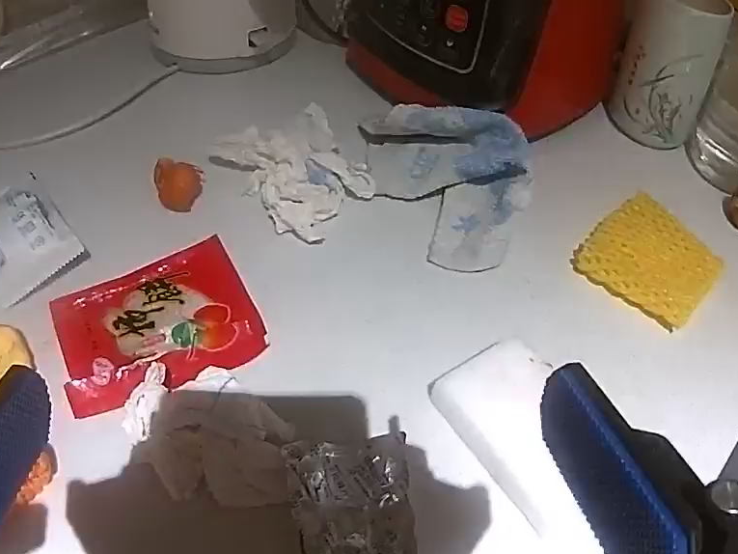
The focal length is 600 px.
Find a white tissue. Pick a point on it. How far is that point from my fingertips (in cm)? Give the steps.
Where the fingertips would meet: at (299, 368), depth ≈ 12.9 cm
White tissue: at (303, 180), depth ≈ 40.3 cm
Forward = object depth − fingertip depth = 40.3 − 12.9 = 27.4 cm
Right of the fingertips ≈ 0.5 cm
Down from the fingertips ≈ -5.3 cm
Distance = √(forward² + right² + down²) = √(27.4² + 0.5² + (-5.3)²) = 27.9 cm
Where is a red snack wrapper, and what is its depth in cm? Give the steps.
Location: (185, 310)
Edge pixels: (65, 364), (247, 292)
Apparent size = √((247 − 65)² + (364 − 292)²) = 196 px
Physical size ≈ 11.5 cm
Distance from the camera = focal length × physical size / apparent size = 600 × 11.5 / 196 = 35.2 cm
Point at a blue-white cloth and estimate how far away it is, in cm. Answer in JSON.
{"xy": [469, 153], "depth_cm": 38.9}
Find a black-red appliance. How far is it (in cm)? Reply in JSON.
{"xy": [490, 1], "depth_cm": 38.3}
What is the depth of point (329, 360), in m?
0.32
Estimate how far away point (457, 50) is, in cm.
41.6
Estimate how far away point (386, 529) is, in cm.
24.0
